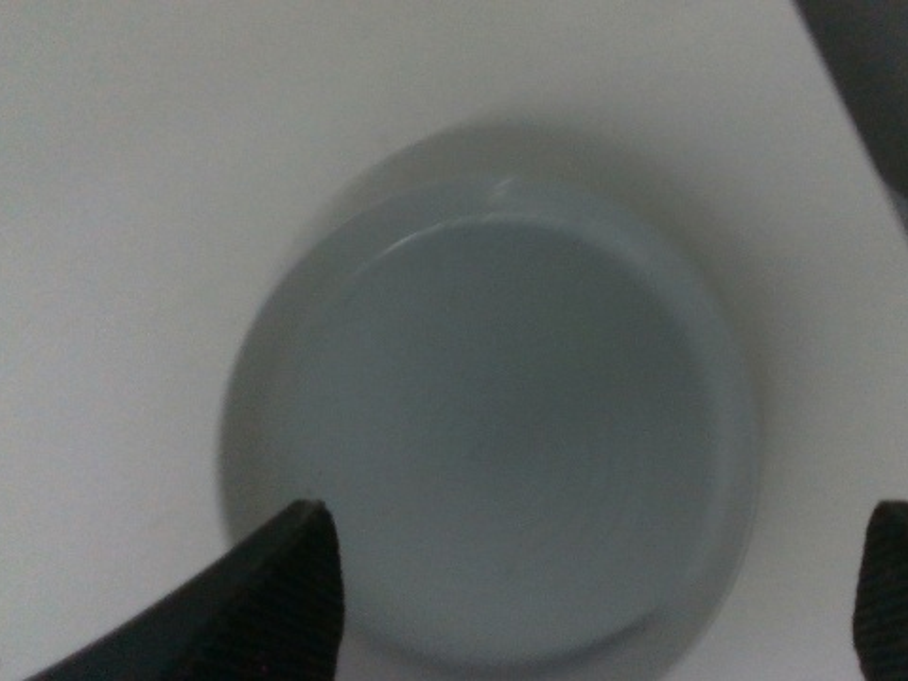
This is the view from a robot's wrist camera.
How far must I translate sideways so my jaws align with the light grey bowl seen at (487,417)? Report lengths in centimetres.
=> left: 3
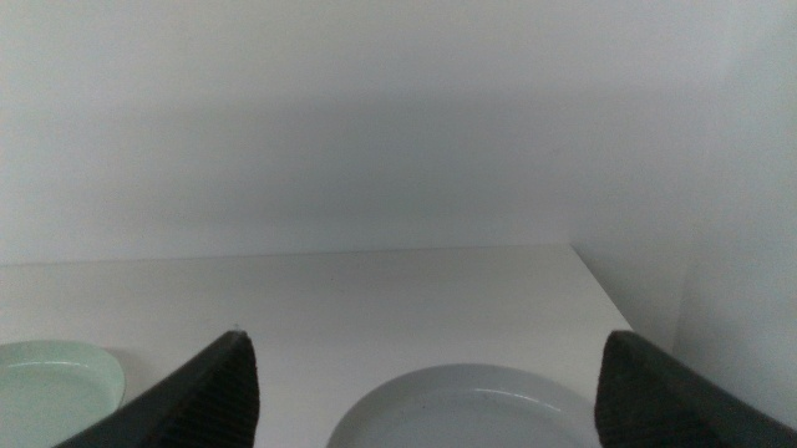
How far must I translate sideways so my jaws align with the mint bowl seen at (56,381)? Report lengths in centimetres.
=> left: 27
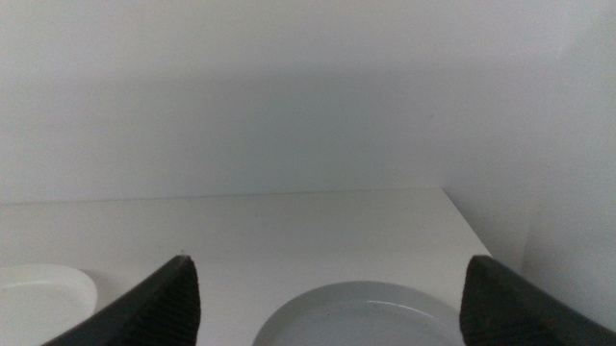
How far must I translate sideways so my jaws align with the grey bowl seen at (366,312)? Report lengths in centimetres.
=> right: 5
